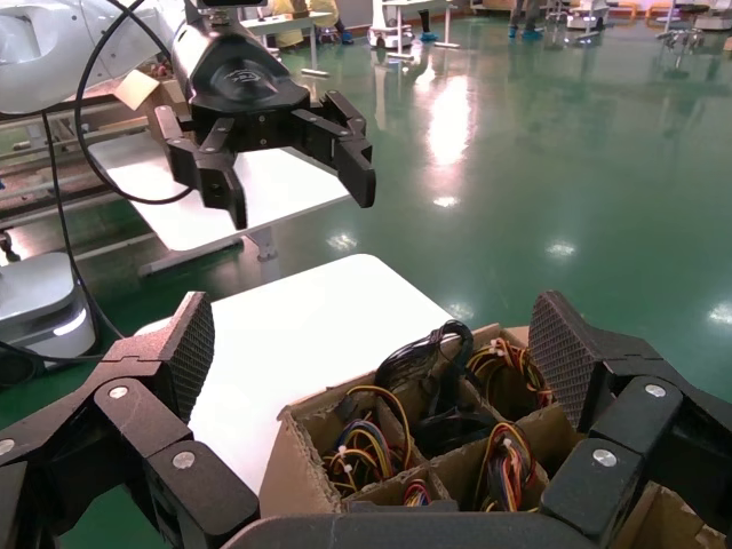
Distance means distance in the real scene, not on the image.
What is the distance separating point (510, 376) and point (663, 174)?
3153 mm

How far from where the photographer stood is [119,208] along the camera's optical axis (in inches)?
114.25

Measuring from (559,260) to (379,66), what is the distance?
169.94 inches

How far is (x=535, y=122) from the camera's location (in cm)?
397.3

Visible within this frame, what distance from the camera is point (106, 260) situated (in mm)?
2401

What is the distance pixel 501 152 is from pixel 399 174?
786mm

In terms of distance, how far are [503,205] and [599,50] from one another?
4552 millimetres

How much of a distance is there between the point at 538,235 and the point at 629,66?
4018 millimetres

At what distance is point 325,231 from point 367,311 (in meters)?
1.661

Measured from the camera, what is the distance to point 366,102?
15.230 feet

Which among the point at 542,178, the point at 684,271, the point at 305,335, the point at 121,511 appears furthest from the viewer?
the point at 542,178

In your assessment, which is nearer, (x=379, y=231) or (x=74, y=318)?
(x=74, y=318)

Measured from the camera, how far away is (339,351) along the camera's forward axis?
0.889m

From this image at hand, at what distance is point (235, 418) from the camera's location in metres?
0.766

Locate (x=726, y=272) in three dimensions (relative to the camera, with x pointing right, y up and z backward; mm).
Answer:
(1549, 7, -2219)

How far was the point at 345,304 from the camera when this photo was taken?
100.8 centimetres

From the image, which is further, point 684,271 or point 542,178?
point 542,178

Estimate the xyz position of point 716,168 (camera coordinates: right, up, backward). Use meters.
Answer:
(2.131, 0.645, -3.144)

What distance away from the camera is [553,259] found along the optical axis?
2339mm

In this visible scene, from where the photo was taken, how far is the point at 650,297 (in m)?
2.084

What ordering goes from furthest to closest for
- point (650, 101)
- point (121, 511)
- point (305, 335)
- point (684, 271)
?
point (650, 101) > point (684, 271) > point (121, 511) > point (305, 335)

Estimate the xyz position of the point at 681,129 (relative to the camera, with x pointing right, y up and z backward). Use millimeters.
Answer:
(2295, 1058, -3758)

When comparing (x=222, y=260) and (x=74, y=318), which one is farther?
(x=222, y=260)
